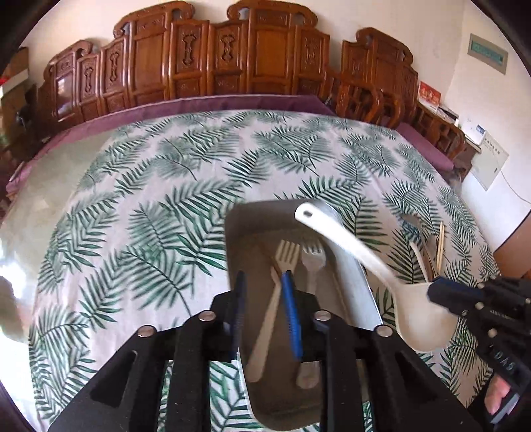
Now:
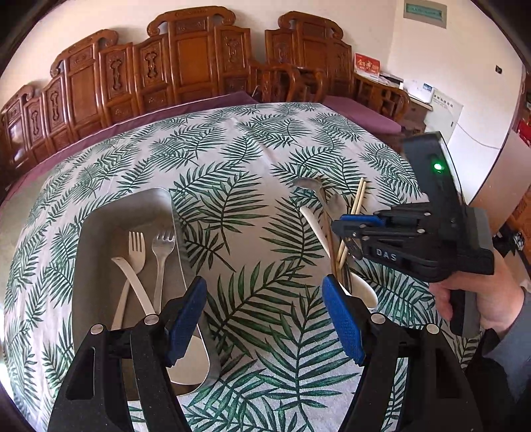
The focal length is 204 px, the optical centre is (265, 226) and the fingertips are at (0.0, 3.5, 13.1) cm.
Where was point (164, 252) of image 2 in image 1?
[315, 267]
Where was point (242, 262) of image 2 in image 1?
[377, 283]
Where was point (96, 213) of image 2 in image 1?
[236, 209]
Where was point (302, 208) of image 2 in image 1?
[410, 242]
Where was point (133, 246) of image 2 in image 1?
[282, 255]
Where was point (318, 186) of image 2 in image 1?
[418, 224]
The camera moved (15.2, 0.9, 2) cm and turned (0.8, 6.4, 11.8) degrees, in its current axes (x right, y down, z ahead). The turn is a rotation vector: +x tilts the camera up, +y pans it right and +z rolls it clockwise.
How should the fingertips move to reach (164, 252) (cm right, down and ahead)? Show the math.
Same point in image 1: (315, 267)
Lens distortion: too large to triangulate
Depth by eye ≈ 19.8 cm
Right of the camera ≈ -10.7 cm
Down from the camera ≈ 2.8 cm
Offset = (right, down, depth) - fingertips = (-10.7, 2.8, 19.8) - (0.0, 3.5, 13.1) = (-10.7, -0.7, 6.7) cm
Would the fingertips close on that exact spot? no
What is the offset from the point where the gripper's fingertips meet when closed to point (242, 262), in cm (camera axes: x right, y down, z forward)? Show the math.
Same point in image 1: (377, 283)
Lens distortion: too large to triangulate
Depth by eye ≈ 21.8 cm
Right of the camera = (x - centre x) · depth / focal length = (242 - 265) · 21.8 / 204 = -2.5 cm
Down from the camera = (y - centre y) · depth / focal length = (262 - 226) · 21.8 / 204 = 3.8 cm
Offset = (right, down, depth) - fingertips = (-2.5, 3.8, 21.8) - (0.0, 3.5, 13.1) = (-2.5, 0.3, 8.7) cm
Would the fingertips close on that exact spot? no
